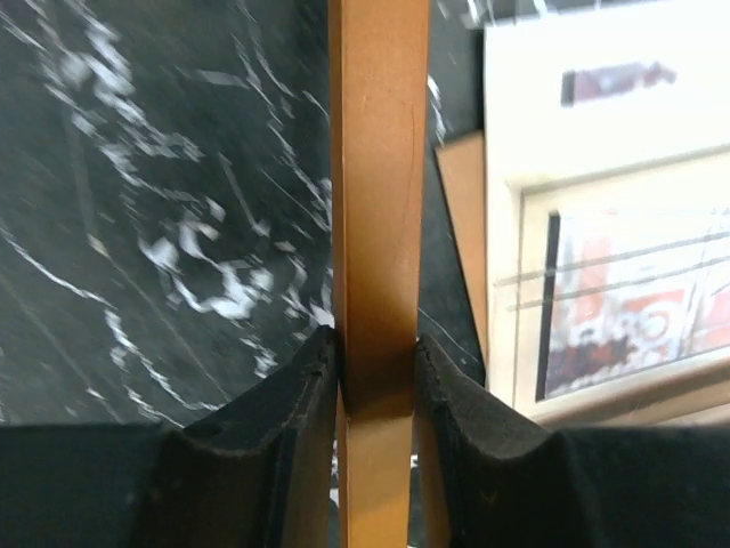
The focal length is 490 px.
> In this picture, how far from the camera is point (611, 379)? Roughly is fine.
About 0.24 m.
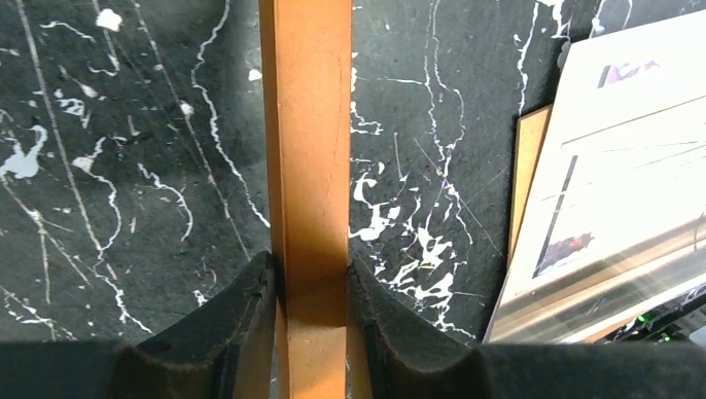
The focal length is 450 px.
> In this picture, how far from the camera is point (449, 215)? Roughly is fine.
About 0.25 m.
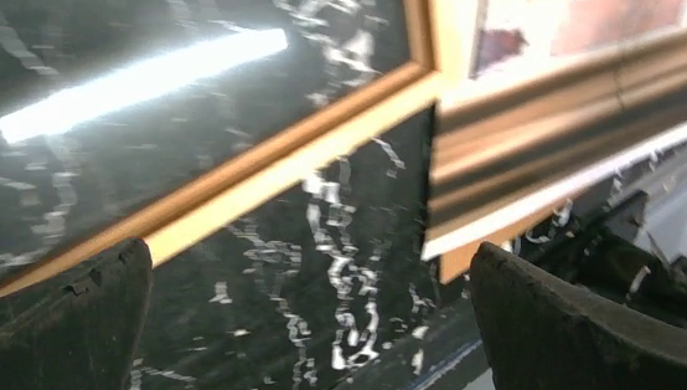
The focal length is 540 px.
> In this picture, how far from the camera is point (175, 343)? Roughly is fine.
About 0.29 m.
